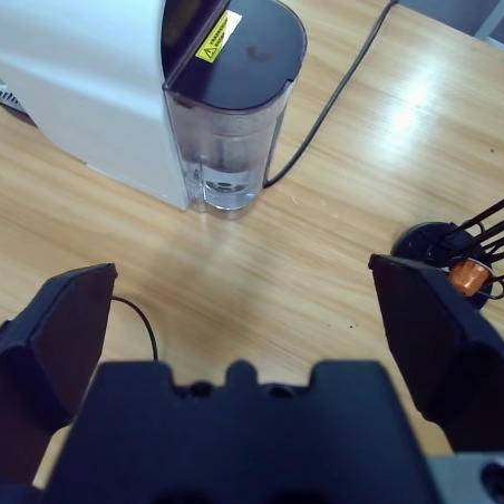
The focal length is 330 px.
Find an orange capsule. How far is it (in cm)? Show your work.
Pixel: (469, 273)
Edges: (457, 263), (481, 287)
Span in pixels = sqrt((481 - 457)^2 + (287 - 263)^2) = 34 px
True span ≈ 2.9 cm
Depth = focal length * true span / span in pixels = 330 * 2.9 / 34 = 28.1 cm
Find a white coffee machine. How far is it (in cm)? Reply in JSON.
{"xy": [165, 94], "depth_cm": 21.0}
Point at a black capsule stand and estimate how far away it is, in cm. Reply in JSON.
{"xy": [437, 244], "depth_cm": 36.2}
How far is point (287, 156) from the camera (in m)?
0.391
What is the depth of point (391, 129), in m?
0.407
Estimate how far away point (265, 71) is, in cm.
21.2
